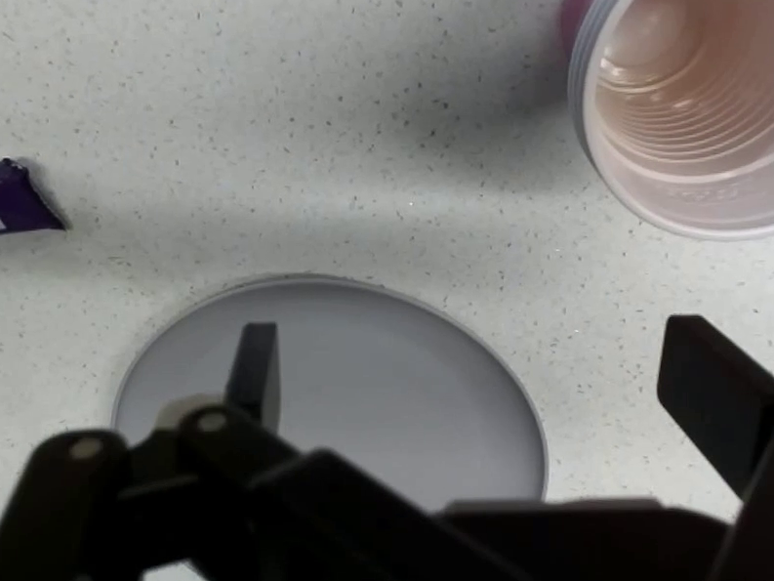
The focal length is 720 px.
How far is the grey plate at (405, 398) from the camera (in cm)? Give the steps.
Real size ~ 23.3 cm
Edge pixels: (151, 342), (539, 429)
Size in the image = sqrt((539 - 151)**2 + (429 - 342)**2) = 398 px
Depth = focal length * real size / size in the image = 720 * 23.3 / 398 = 42.2 cm
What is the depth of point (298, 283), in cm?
39.3
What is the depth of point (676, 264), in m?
0.365
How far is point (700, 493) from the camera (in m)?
0.427
